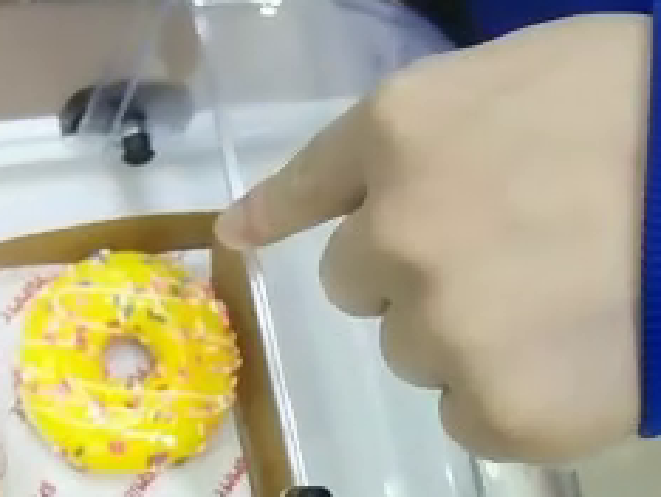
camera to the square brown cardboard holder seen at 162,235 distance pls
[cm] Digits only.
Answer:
44.4
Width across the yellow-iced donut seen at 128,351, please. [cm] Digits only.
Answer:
8.9
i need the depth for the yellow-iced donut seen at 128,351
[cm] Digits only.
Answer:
43.6
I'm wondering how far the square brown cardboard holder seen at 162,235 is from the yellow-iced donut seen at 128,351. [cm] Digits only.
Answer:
5.3
